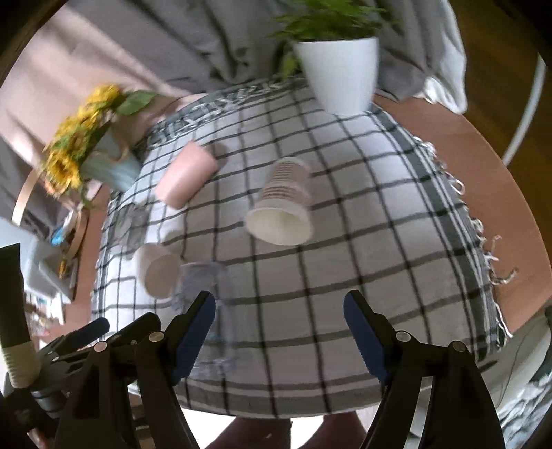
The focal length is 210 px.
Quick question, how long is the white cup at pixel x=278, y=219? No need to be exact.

about 11 cm

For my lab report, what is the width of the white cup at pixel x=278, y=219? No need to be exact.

about 6 cm

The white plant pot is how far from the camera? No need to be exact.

about 24 cm

